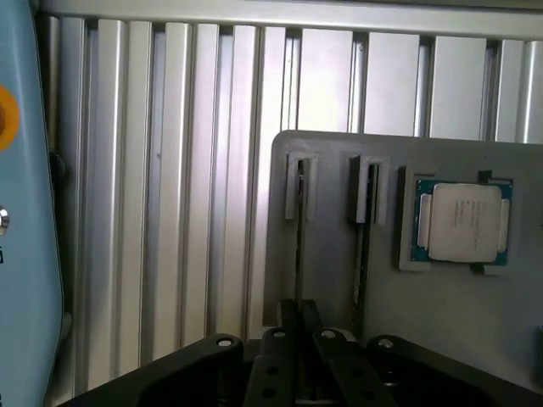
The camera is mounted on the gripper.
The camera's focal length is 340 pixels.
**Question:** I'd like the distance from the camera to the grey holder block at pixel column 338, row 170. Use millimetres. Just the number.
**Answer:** 189

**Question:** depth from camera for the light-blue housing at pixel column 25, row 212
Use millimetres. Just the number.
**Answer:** 161

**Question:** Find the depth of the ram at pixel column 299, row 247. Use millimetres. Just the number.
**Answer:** 188

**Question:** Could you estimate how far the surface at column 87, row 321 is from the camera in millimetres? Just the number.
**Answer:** 202

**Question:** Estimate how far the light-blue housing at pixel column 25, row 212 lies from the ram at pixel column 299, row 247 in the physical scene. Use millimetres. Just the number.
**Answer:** 140

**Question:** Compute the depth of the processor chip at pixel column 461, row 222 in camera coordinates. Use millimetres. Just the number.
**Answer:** 176

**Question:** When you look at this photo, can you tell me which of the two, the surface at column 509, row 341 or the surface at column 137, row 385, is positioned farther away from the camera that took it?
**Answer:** surface at column 509, row 341

